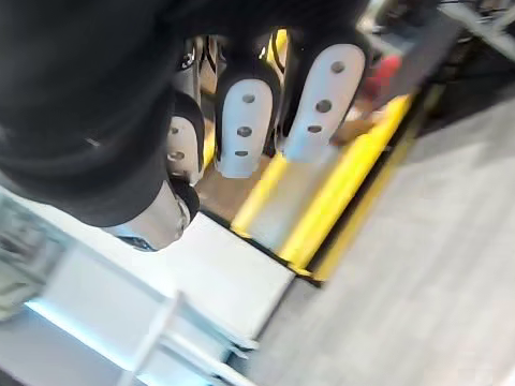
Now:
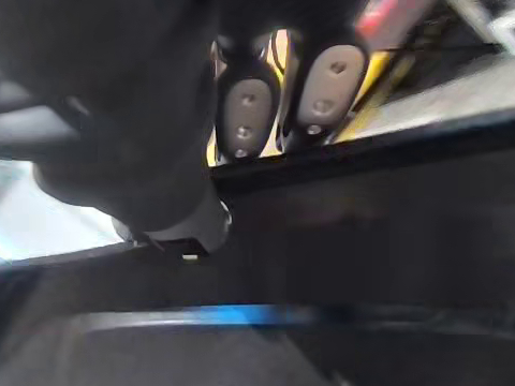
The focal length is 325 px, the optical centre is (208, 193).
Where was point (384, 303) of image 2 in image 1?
out of view
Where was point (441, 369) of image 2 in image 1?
out of view
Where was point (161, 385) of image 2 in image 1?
out of view
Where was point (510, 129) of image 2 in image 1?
moved
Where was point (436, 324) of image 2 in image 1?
out of view
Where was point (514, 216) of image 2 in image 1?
out of view
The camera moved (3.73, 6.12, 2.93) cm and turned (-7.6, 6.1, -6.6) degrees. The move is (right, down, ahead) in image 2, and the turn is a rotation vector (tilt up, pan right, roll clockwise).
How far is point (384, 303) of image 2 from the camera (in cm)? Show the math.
Match in image 1: out of view, so can't triangulate
Depth ≈ 10.0 cm
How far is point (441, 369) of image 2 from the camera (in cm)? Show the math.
Match in image 1: out of view, so can't triangulate
Depth ≈ 9.0 cm
